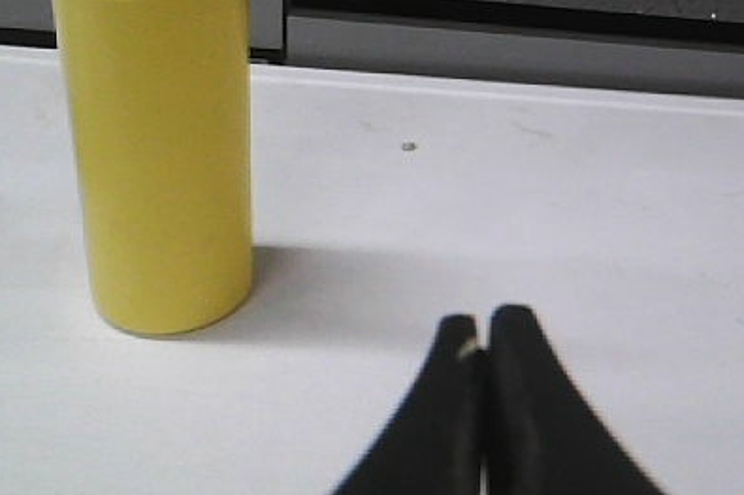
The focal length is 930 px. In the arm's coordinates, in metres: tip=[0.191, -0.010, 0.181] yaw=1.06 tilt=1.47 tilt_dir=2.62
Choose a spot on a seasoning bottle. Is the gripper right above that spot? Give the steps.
Seasoning bottle: at (155, 100)
Spot straight below the gripper: (509, 381)
Offset right in the image ~ -0.110 m
Offset up in the image ~ 0.192 m
Image right, in the arm's axes = (cos(yaw), sin(yaw)) = (cos(1.06), sin(1.06)) = (0.489, 0.872)
Image up, in the arm's axes = (-sin(yaw), cos(yaw)) = (-0.872, 0.489)
Move = offset right * image right + offset up * image up = -0.110 * (0.489, 0.872) + 0.192 * (-0.872, 0.489) = (-0.221, -0.002) m
Target = tip + move = (0.191, -0.010) + (-0.221, -0.002) = (-0.030, -0.012) m
Distance to move = sqrt((-0.221)**2 + (-0.002)**2) = 0.221 m
Lined up (within 0.02 m)? 0.221 >= 0.02, so no
